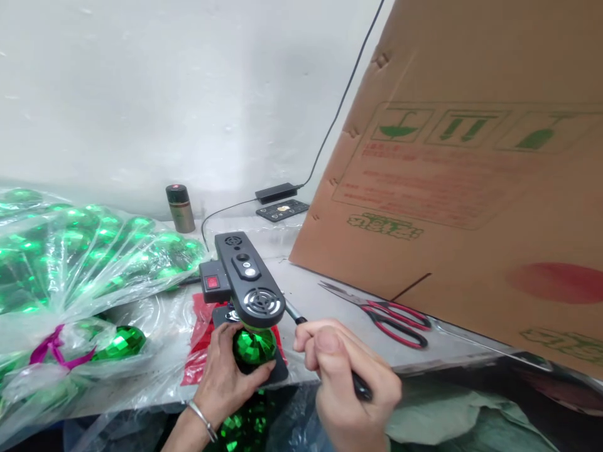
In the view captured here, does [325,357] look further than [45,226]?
No

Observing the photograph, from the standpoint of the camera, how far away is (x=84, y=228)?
0.291 m

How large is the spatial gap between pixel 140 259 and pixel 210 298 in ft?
0.680

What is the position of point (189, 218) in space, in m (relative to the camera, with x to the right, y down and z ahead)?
(-0.349, -0.034, 0.561)

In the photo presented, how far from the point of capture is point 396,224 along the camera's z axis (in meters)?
0.406

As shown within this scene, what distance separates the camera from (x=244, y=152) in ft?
1.944

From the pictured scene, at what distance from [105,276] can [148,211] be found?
448 millimetres

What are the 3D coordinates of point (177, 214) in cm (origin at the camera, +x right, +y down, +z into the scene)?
(-36.6, -4.8, 51.6)

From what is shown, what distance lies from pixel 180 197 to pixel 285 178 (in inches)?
14.92

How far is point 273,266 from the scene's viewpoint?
53.5cm

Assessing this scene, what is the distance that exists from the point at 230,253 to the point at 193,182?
1.655 ft

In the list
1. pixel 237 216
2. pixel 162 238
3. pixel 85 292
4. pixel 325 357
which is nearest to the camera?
pixel 325 357

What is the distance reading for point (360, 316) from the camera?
1.537ft

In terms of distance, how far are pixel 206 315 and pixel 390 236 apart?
0.394 meters

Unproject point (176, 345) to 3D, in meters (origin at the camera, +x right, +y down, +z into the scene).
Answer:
(-0.206, 0.276, 0.289)

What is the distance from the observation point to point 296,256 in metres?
0.521

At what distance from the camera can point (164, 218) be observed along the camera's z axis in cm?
63.6

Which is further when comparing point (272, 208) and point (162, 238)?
point (272, 208)

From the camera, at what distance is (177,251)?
0.352 metres

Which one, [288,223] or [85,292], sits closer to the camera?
[85,292]

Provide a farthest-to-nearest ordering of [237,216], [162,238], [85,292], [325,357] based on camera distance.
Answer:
[237,216] → [162,238] → [85,292] → [325,357]

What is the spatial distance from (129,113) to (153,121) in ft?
0.197

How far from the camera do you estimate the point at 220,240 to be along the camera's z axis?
0.859ft
